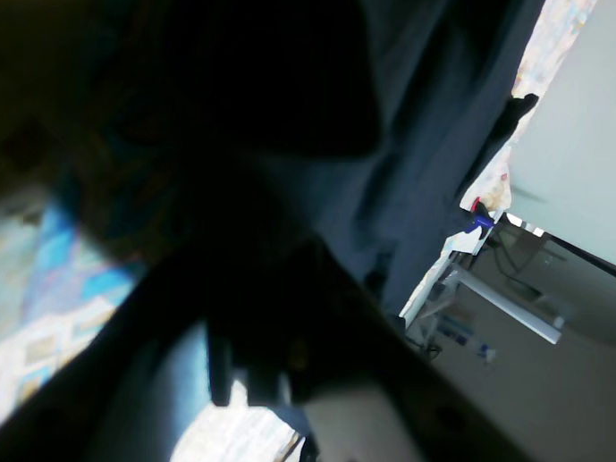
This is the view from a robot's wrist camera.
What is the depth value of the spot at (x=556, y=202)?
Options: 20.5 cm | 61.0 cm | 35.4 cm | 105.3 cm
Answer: 105.3 cm
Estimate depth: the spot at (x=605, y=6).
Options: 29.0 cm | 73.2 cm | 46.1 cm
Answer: 73.2 cm
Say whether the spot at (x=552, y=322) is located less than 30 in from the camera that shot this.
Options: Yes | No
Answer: No
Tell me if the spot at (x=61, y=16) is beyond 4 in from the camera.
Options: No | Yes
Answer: No
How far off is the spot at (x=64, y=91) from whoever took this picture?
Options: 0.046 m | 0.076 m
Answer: 0.076 m
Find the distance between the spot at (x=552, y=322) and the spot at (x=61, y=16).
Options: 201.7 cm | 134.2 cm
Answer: 201.7 cm
